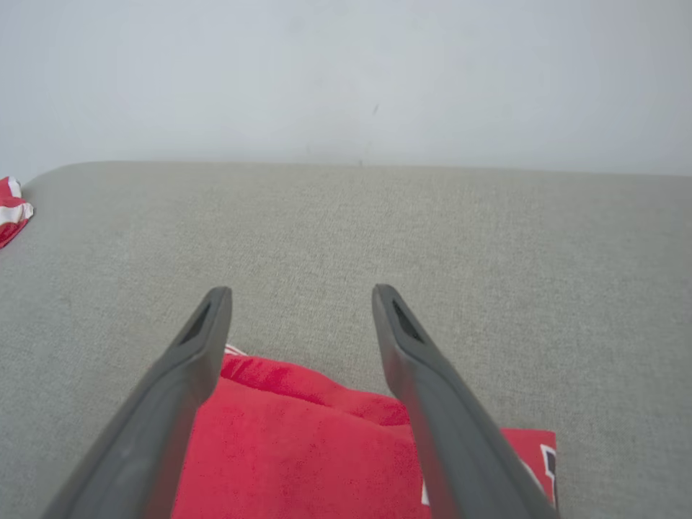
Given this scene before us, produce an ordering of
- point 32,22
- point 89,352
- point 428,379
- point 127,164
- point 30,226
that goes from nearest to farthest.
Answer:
point 428,379 → point 89,352 → point 30,226 → point 127,164 → point 32,22

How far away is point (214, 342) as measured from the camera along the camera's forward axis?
8.9cm

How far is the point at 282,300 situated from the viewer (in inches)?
11.12

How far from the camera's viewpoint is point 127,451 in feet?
0.185

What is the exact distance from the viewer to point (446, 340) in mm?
246

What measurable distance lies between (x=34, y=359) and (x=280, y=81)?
48.9 cm

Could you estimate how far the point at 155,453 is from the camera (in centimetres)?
5.9

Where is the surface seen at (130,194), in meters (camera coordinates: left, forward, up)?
(0.275, 0.433, 0.084)

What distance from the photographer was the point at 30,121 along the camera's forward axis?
727 millimetres

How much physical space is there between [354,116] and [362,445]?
50.9 centimetres

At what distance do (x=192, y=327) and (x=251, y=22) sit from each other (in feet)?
1.821

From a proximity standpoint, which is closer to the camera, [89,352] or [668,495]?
[668,495]

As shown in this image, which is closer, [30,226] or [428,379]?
[428,379]

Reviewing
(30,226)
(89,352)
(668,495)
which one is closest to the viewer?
(668,495)

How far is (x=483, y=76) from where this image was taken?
1.618 ft

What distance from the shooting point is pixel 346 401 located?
20.5 cm

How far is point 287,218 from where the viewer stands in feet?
1.180

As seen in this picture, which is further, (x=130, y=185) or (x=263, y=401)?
(x=130, y=185)

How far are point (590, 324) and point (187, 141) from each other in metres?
0.691

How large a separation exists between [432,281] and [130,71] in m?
0.642

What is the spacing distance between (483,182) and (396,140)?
0.235m

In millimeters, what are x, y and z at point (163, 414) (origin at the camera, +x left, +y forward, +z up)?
(37, 65, -31)

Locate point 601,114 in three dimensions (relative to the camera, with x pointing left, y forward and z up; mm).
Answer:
(-331, 491, 188)
